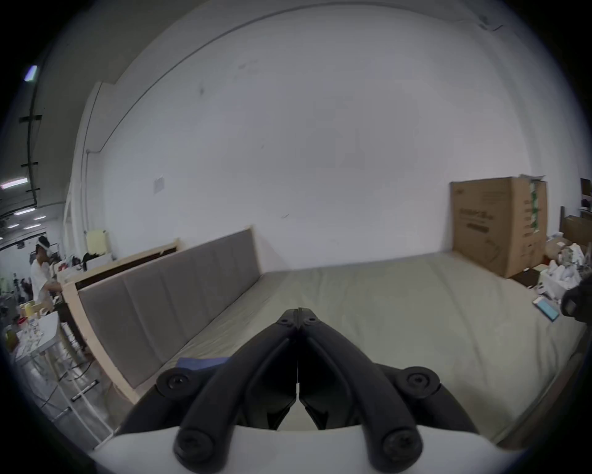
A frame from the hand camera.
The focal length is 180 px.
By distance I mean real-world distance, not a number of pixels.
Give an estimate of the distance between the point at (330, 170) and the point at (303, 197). 265 mm.
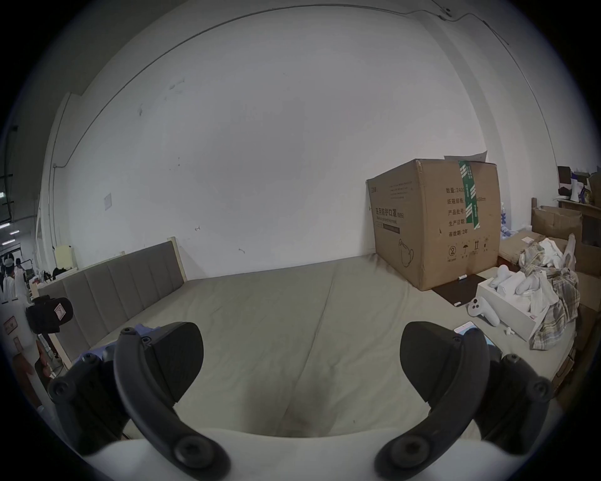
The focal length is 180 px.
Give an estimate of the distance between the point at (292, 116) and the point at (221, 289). 1227 mm.
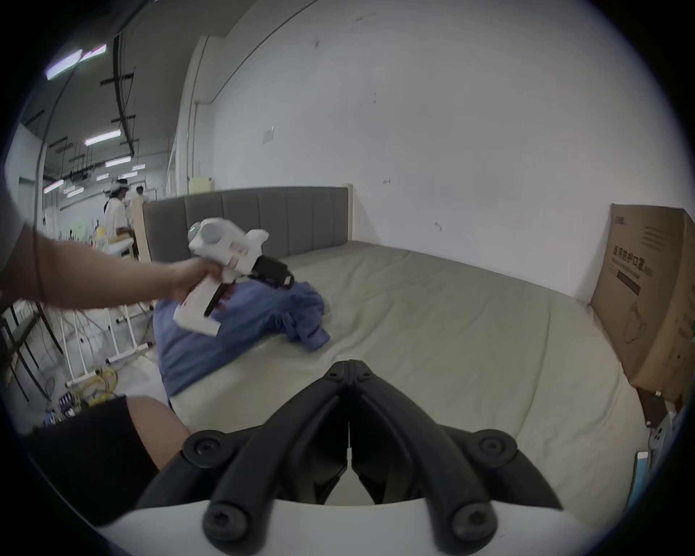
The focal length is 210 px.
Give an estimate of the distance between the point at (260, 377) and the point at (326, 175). 1393 mm.
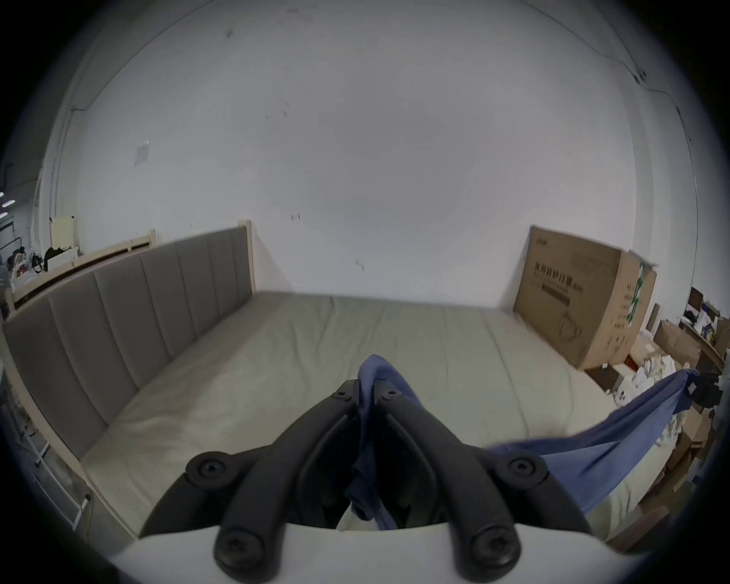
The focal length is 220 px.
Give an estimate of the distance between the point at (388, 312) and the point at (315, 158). 814 mm.
